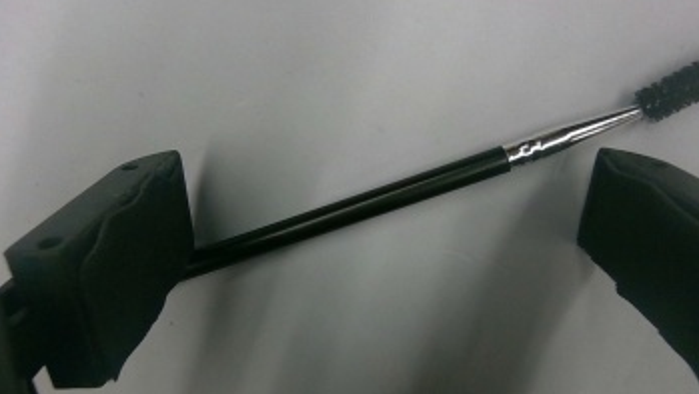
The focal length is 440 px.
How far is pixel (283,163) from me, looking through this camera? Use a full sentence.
In camera coordinates, pixel (283,163) has a depth of 9.7 centimeters.
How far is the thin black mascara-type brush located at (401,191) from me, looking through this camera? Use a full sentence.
In camera coordinates, the thin black mascara-type brush located at (401,191) has a depth of 9.5 centimeters.
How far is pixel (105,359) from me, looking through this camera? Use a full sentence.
In camera coordinates, pixel (105,359) has a depth of 6.3 centimeters.
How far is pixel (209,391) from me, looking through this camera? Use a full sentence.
In camera coordinates, pixel (209,391) has a depth of 10.3 centimeters.
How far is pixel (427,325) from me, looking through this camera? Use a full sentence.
In camera coordinates, pixel (427,325) has a depth of 9.9 centimeters.
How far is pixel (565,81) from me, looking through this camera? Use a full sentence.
In camera coordinates, pixel (565,81) has a depth of 9.3 centimeters.
